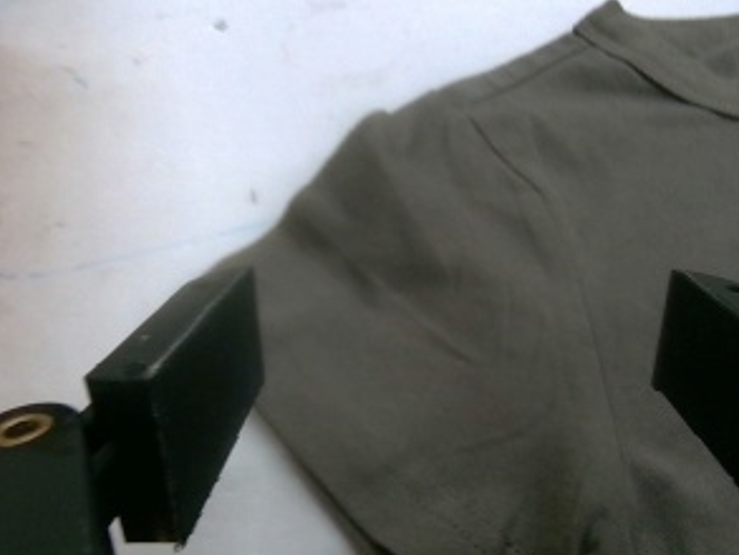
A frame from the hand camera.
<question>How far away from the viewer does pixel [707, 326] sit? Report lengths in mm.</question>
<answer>~83mm</answer>
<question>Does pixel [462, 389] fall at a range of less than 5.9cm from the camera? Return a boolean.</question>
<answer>False</answer>
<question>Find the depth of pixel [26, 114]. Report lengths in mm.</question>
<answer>~204mm</answer>
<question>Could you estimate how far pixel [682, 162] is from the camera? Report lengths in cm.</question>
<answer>~17.1cm</answer>
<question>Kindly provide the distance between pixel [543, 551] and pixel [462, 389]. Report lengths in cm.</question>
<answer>~3.9cm</answer>
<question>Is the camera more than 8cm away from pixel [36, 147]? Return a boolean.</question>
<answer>True</answer>
